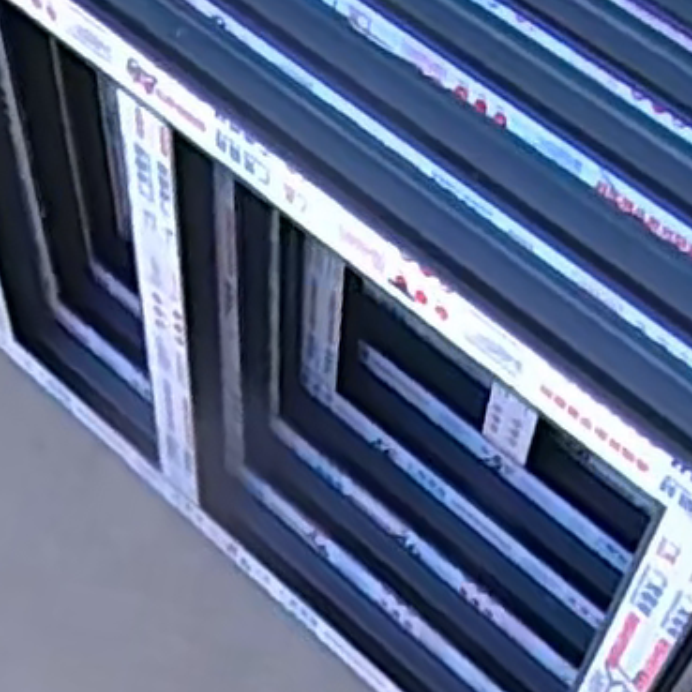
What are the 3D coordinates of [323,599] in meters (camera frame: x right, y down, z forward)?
(-0.026, 0.299, 1.477)

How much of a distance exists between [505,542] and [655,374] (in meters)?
0.668

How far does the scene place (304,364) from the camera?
152.7 cm

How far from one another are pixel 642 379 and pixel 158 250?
527 mm

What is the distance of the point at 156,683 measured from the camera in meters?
1.504

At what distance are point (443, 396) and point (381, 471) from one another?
122 mm

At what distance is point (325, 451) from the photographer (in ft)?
5.105

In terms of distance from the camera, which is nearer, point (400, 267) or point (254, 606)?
point (400, 267)

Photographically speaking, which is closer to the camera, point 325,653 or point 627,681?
point 627,681

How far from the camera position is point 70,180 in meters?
1.539

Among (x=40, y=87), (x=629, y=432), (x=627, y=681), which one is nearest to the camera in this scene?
(x=629, y=432)

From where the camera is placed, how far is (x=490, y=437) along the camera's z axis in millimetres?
1499

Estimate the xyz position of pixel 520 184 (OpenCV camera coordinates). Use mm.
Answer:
(129, -119, 919)

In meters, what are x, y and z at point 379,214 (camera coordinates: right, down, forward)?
(0.026, -0.097, 0.932)

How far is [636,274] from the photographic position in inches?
34.52

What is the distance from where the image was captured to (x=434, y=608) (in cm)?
145.2

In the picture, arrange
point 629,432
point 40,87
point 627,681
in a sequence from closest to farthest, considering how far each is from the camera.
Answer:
1. point 629,432
2. point 627,681
3. point 40,87

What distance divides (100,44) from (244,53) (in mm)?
121

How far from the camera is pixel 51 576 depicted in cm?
158.6

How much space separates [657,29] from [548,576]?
70.5 cm

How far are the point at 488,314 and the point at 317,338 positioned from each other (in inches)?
25.21

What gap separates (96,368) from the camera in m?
1.669
